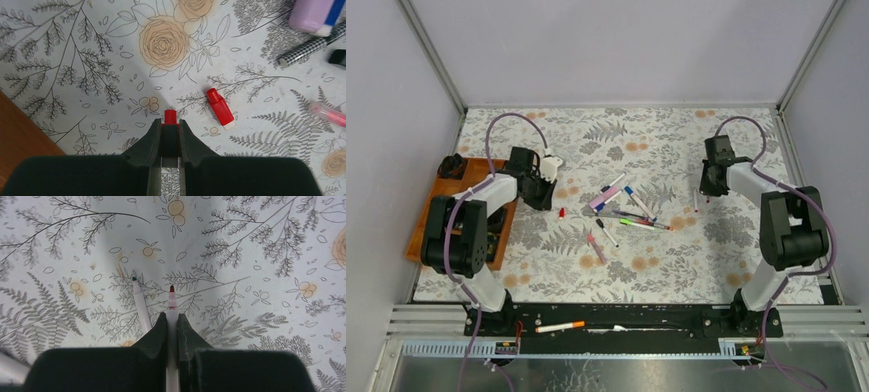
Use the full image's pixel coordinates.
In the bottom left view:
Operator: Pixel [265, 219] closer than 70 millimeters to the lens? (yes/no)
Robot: no
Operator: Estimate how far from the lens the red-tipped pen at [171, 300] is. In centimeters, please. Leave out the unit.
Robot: 13.8
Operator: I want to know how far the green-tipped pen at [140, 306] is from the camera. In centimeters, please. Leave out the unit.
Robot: 16.7
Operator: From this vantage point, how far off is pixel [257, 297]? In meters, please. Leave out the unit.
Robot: 0.168
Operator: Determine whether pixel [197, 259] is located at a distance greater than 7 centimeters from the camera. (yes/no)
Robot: yes
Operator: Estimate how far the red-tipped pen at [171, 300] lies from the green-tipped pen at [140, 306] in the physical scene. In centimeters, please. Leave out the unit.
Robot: 4.2
